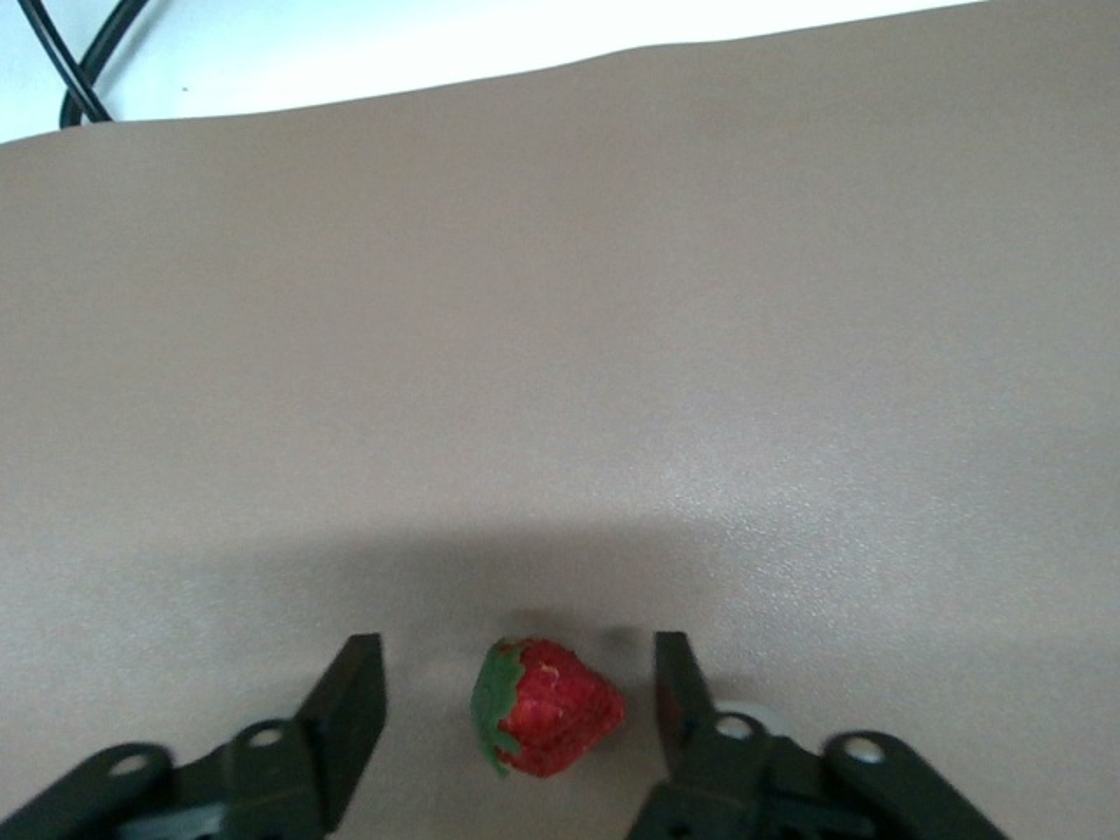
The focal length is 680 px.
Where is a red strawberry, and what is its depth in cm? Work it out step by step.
Position in the image: (543, 707)
Edges: (490, 649), (579, 757)
Span in pixels = √((579 − 490)² + (757 − 649)²) = 140 px
Actual span ≈ 3.2 cm
Depth = focal length × actual span / span in pixels = 680 × 3.2 / 140 = 15.5 cm
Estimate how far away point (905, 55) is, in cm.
20.0
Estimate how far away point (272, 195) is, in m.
0.21
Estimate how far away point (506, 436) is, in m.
0.19
